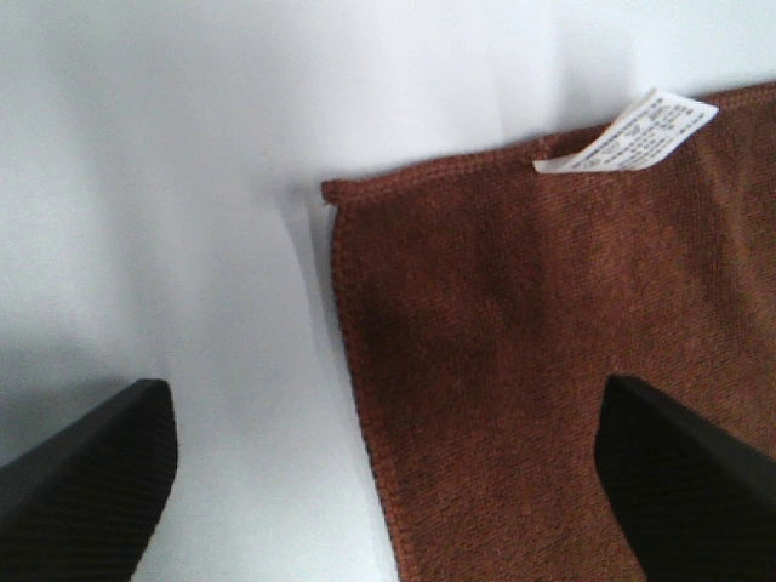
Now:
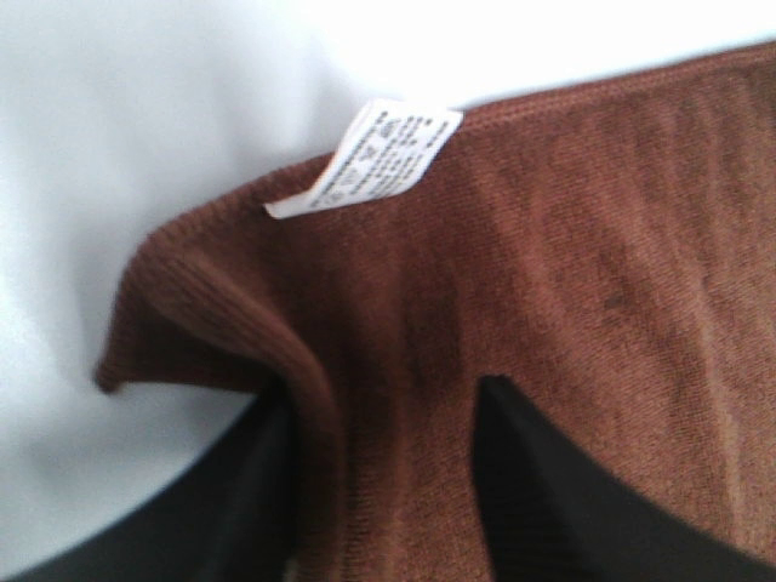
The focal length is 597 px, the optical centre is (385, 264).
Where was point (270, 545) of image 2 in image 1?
on the gripper
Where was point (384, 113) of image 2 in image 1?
[660, 100]
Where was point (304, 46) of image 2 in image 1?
[563, 43]
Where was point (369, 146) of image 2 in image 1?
[637, 124]
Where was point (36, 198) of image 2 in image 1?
[371, 161]
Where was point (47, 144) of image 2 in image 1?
[379, 119]
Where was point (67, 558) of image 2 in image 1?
on the gripper
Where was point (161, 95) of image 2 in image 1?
[458, 81]
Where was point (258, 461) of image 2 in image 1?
on the gripper
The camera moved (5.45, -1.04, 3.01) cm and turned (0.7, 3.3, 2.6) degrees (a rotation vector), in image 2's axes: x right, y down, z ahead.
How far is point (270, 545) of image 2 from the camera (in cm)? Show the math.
In image 1: it moves with the camera, so can't triangulate
Estimated depth ≈ 9.1 cm
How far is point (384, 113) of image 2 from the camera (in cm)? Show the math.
In image 1: (660, 100)
Lens distortion: small
Corrected for the turn = (660, 100) rotated by (-0.7, -3.3, -2.6) degrees = (611, 100)
Shift in x = 611 - 384 = 227 px
Pixels from centre = 611 - 385 = 226 px
Depth = (focal length · move right - pixels from centre · move ahead) / shift = (597 · 5.45 - 226 · 3.01) / 227 = (3253.65 - 680.26) / 227 = 2573.39 / 227 = 11.3 cm
